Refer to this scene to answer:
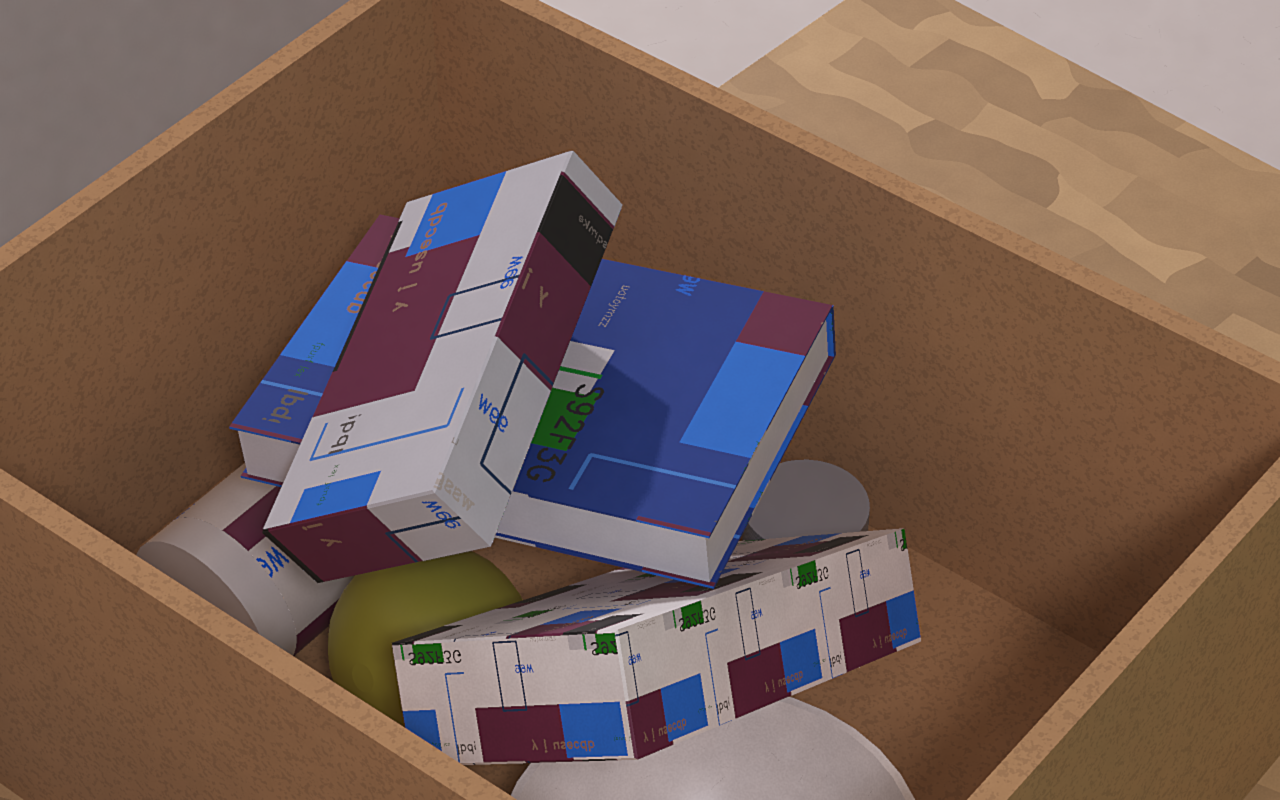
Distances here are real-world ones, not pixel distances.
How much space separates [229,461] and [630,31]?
1.355 m

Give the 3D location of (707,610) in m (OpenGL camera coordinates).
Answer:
(0.021, -0.066, -0.986)

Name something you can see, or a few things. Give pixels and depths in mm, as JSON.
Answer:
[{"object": "box", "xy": [445, 372], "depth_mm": 999}]

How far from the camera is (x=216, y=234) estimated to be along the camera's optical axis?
114.0 centimetres

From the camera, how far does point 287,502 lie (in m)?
1.007

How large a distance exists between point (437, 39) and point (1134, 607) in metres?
0.340

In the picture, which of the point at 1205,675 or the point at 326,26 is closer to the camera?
the point at 1205,675

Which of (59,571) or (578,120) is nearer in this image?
(59,571)

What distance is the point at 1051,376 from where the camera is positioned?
1077 mm

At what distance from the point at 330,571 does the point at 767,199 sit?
223mm

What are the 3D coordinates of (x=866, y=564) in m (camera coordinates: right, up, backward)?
(0.077, -0.056, -1.069)

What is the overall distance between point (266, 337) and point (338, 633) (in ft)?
0.512

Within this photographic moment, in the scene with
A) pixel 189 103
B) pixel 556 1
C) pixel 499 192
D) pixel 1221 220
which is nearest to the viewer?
pixel 499 192

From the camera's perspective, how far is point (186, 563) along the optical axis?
3.617 ft

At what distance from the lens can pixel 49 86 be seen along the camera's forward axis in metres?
1.577

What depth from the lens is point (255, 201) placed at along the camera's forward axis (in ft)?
3.773

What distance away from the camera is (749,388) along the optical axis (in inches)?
40.96

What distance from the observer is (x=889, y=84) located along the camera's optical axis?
1391mm
